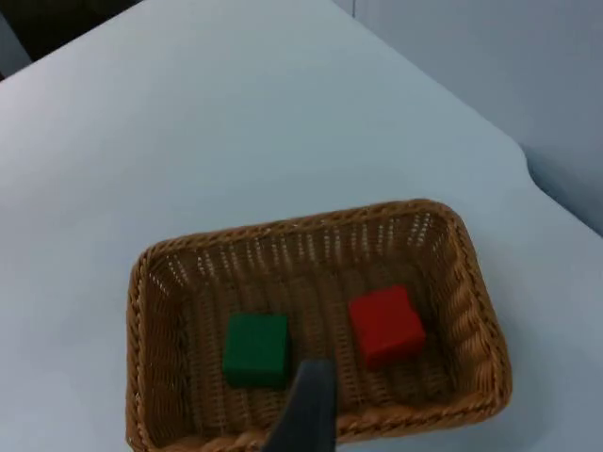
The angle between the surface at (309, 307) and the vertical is 89°.
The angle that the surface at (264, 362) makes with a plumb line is 88°.
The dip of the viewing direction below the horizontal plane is 60°.
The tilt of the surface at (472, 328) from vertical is 16°.
